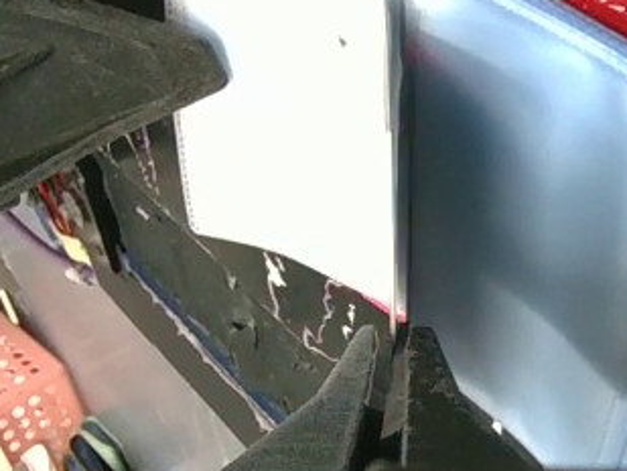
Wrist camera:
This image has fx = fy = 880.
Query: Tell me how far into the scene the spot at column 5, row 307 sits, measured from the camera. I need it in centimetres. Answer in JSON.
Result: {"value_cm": 91.2}
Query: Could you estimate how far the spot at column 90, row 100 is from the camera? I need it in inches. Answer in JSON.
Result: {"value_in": 7.6}
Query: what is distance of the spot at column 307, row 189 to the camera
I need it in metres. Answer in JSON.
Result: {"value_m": 0.189}
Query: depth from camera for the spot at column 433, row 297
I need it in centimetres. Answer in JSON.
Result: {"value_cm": 17.9}
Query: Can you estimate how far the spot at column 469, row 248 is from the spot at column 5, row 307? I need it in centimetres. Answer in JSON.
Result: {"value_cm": 82.3}
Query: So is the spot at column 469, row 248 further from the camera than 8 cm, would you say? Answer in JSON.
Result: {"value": true}
